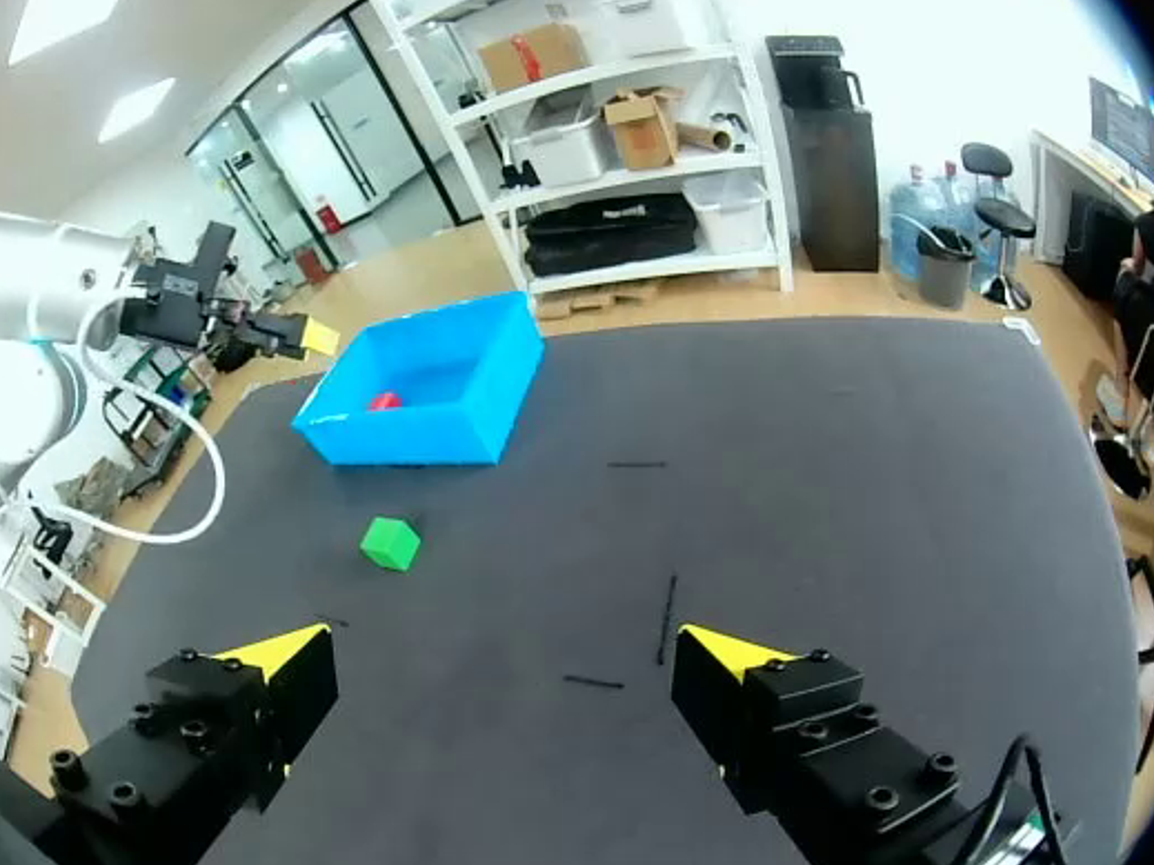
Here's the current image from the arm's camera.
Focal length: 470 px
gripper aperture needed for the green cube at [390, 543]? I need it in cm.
4
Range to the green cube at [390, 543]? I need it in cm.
35
